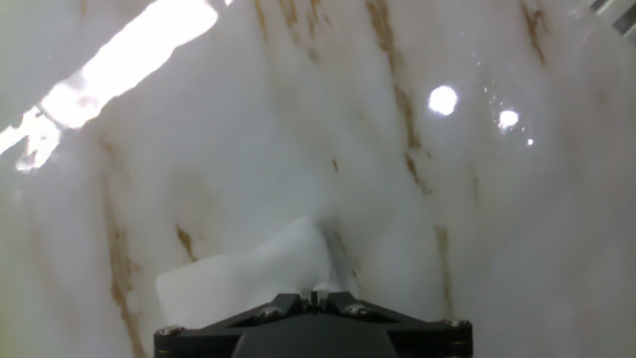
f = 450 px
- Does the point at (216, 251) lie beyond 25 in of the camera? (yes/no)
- No.
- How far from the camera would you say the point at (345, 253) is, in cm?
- Depth: 26.8 cm.
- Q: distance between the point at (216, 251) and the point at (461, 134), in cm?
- Around 16.5 cm, point to point.
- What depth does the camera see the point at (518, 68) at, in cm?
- Around 27.9 cm.
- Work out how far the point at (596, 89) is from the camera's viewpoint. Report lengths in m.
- I'd estimate 0.278 m.
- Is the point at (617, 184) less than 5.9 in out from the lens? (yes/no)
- No.
